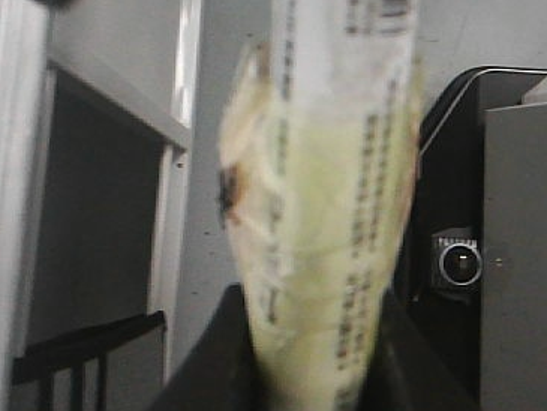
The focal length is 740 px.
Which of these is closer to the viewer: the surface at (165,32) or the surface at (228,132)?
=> surface at (228,132)
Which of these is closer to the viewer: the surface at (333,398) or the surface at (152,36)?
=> surface at (333,398)
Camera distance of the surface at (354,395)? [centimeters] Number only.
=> 10.1
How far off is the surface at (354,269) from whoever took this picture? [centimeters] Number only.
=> 8.7
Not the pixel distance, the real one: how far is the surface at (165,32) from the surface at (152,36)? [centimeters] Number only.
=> 4.2
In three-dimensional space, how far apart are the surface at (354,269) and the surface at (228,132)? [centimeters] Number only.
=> 2.3
